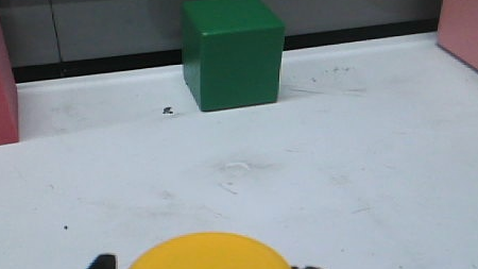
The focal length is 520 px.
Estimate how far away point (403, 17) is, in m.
0.388
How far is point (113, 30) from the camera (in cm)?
33.6
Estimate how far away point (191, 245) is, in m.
0.118
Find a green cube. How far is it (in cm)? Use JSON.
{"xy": [233, 35], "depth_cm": 28.2}
